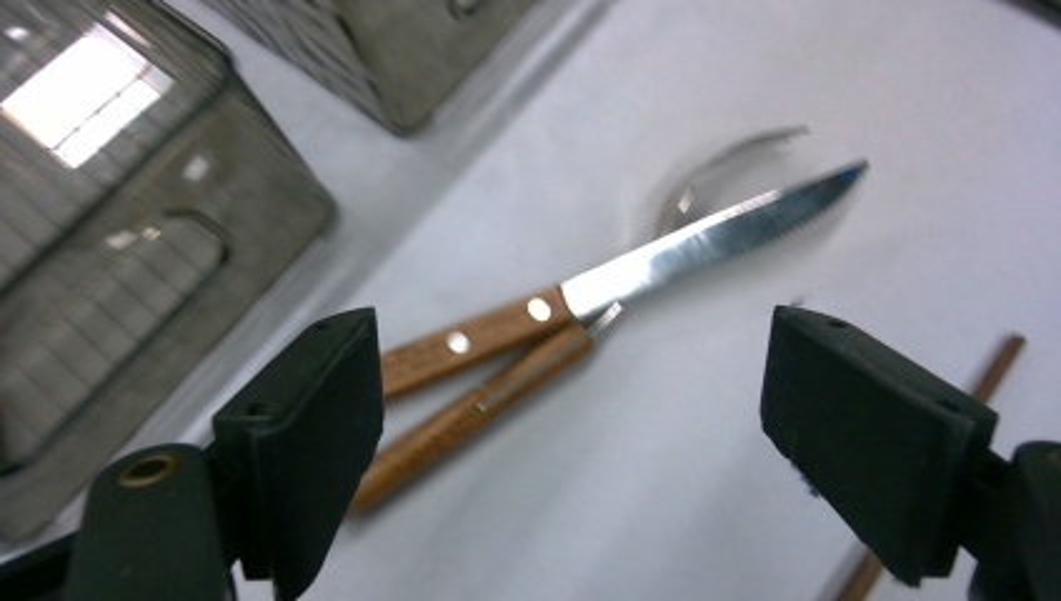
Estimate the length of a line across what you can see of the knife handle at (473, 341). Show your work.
Actual size ≈ 1.3 cm
Endpoints: (465, 322), (480, 359)
Apparent size = √((480 − 465)² + (359 − 322)²) = 40 px
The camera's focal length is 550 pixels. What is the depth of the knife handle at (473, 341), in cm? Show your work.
Depth = focal length × actual size / apparent size = 550 × 1.3 / 40 = 17.9 cm
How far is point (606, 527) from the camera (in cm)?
16.7
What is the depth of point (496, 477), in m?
0.172
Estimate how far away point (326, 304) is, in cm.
19.0
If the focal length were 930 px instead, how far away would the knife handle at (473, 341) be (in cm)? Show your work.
Depth = focal length × actual size / apparent size = 930 × 1.3 / 40 = 30.2 cm
